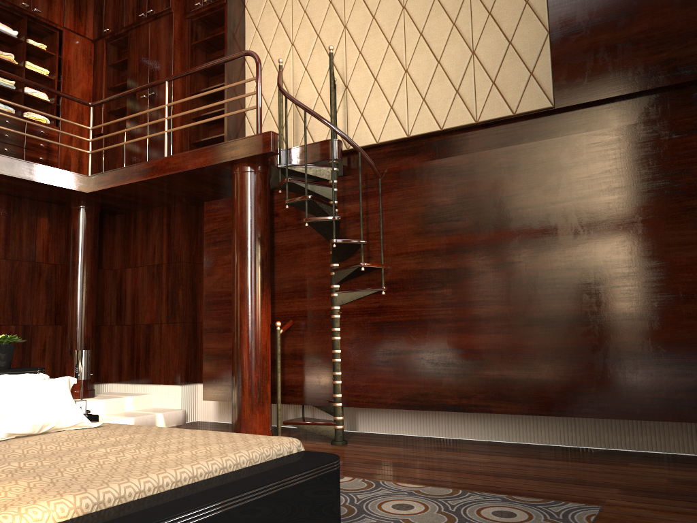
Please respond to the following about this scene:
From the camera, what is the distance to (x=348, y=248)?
4.47 meters

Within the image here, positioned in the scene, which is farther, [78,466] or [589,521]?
[589,521]

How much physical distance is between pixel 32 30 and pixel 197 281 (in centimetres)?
326

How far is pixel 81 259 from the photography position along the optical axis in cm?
589

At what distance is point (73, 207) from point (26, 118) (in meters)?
1.06

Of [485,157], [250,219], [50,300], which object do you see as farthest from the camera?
[50,300]

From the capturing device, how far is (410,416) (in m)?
4.91

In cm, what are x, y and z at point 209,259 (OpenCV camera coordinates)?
(-126, -2, 544)

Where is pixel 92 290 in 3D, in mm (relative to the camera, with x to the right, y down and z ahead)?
(-2515, 285, 5940)

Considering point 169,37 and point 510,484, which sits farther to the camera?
point 169,37

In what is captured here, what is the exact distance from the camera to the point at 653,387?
3.52 m

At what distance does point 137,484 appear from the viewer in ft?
6.10

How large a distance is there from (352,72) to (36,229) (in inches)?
134

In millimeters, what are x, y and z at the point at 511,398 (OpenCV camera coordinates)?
(1063, 890, 3935)

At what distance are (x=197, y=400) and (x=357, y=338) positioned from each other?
2381mm

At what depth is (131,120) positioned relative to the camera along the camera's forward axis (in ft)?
20.9

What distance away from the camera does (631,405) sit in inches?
140

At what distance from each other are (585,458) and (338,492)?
218 cm

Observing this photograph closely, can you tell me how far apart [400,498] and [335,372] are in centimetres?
170

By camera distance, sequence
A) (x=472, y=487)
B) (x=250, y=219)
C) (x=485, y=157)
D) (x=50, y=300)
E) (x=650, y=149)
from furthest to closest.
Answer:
(x=50, y=300) > (x=250, y=219) > (x=485, y=157) > (x=650, y=149) > (x=472, y=487)

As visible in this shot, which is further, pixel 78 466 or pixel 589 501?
pixel 589 501

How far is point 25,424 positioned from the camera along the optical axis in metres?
2.72

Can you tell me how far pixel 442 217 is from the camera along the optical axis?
14.1ft
